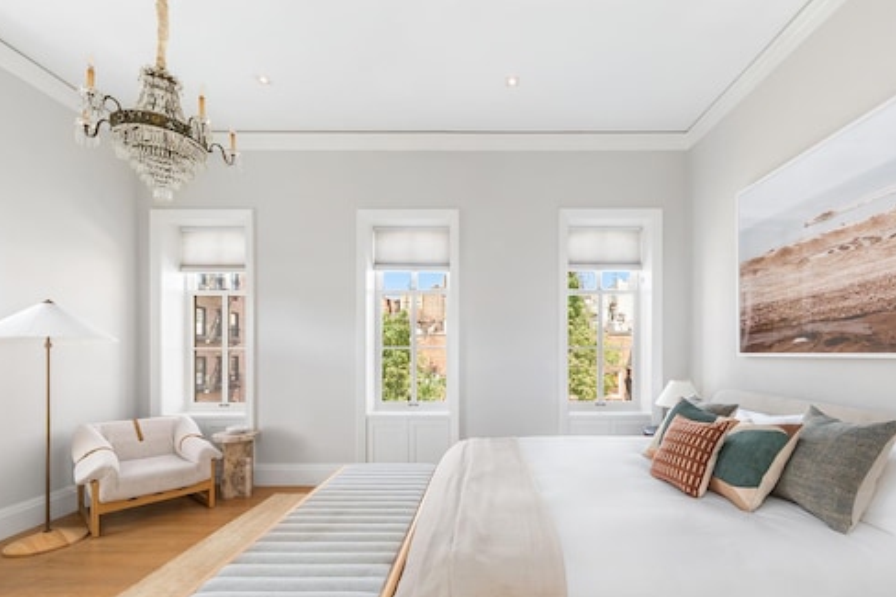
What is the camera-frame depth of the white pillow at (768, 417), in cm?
229.8
